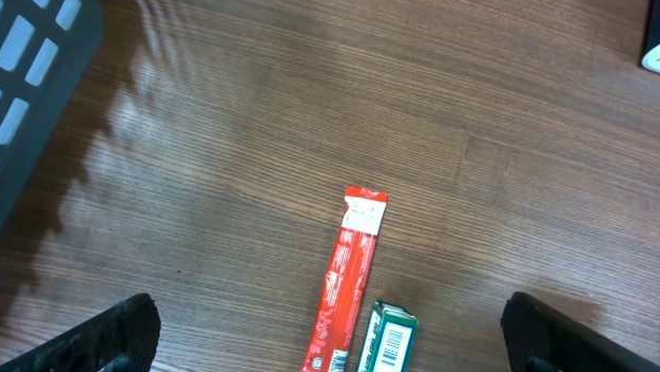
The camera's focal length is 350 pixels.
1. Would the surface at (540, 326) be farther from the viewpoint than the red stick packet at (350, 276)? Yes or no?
No.
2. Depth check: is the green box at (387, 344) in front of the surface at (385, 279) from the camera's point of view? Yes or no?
Yes.
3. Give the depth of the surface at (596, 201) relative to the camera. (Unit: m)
Its depth is about 0.287 metres.
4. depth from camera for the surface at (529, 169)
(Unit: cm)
Roughly 28.2 centimetres from the viewpoint.
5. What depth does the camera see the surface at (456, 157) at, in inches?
10.8 inches, roughly.
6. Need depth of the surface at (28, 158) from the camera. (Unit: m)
I'd estimate 0.229 metres.
